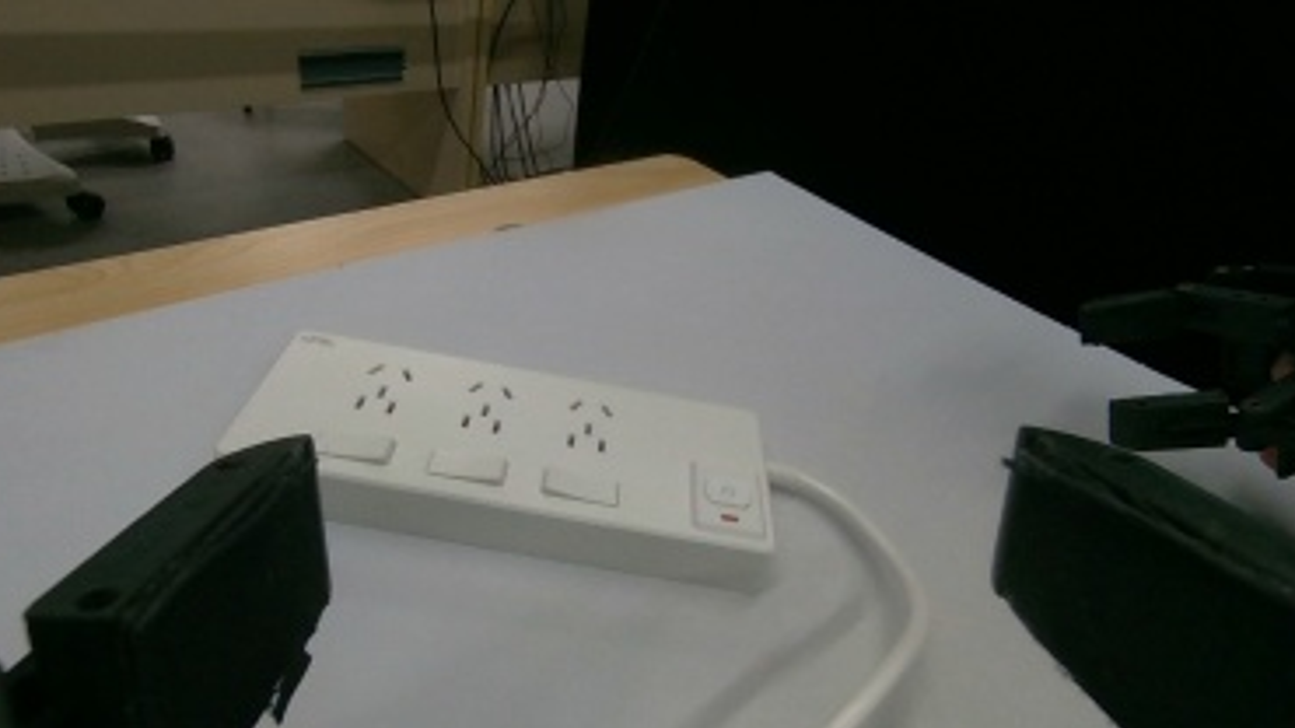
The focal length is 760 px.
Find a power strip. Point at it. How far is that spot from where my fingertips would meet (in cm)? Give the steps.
Where the fingertips would meet: pixel (646, 470), depth ≈ 11.4 cm
Power strip: pixel (481, 453), depth ≈ 29.9 cm
Ahead = object depth − fingertip depth = 29.9 − 11.4 = 18.5 cm
Right of the fingertips ≈ -4.9 cm
Down from the fingertips ≈ 0.5 cm
Straight-line distance = √(ahead² + right² + down²) = √(18.5² + (-4.9)² + 0.5²) = 19.1 cm
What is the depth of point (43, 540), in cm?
26.7
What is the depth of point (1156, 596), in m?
0.070
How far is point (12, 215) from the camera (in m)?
1.547
